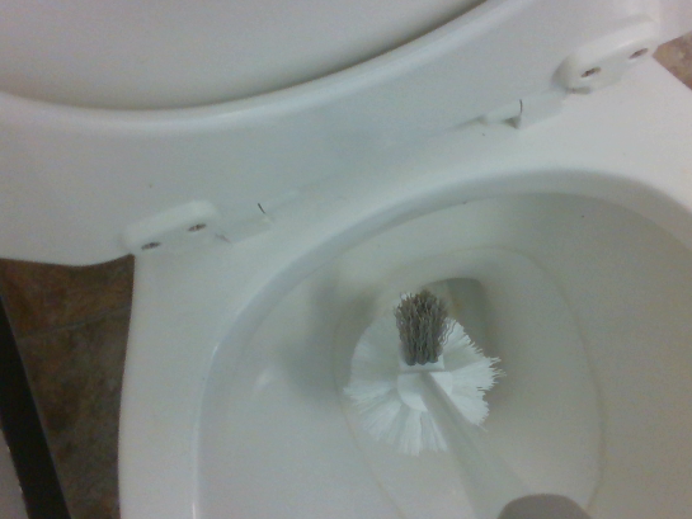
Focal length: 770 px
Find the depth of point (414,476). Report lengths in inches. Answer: 19.8in
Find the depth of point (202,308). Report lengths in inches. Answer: 13.8in
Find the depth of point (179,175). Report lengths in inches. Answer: 11.2in
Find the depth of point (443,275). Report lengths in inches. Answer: 21.6in
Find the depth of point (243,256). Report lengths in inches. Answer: 14.0in
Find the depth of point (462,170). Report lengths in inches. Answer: 14.2in
